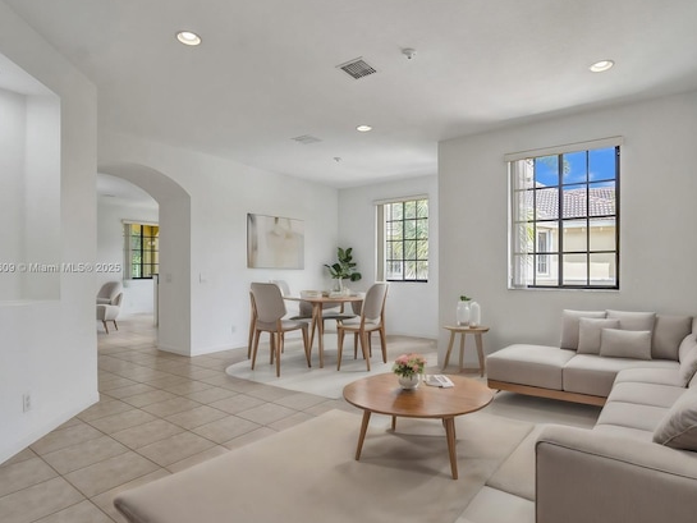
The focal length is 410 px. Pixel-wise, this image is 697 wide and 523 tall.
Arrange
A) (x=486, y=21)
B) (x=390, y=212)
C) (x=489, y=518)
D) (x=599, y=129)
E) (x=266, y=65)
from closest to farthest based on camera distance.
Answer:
(x=489, y=518)
(x=486, y=21)
(x=266, y=65)
(x=599, y=129)
(x=390, y=212)

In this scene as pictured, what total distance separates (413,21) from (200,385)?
145 inches

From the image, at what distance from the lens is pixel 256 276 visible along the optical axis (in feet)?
21.4

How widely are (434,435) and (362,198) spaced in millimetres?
5509

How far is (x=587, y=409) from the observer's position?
3.34 meters

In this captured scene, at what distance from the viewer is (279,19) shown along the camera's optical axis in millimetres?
2629

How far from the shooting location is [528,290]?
14.2 feet

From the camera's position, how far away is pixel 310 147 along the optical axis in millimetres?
5437

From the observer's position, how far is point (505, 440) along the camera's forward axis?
8.80ft

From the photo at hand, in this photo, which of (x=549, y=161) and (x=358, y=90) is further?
(x=549, y=161)

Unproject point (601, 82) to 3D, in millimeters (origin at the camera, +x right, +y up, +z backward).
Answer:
(2135, 1505, -3391)

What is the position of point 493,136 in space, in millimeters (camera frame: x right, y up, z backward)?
(1642, 1415, -4604)

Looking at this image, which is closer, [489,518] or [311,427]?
[489,518]

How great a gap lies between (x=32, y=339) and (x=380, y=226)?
5589mm

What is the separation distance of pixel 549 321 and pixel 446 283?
121 centimetres

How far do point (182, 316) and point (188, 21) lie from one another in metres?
4.01

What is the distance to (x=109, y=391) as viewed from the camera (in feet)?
13.0

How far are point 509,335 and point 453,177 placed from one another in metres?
1.96

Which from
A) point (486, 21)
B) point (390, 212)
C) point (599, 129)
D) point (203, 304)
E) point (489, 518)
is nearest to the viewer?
point (489, 518)

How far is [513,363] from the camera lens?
3501 millimetres

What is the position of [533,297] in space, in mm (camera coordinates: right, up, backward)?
(1984, -385, -4290)

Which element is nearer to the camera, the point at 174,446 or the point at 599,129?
the point at 174,446

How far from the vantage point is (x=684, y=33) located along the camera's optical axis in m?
2.66
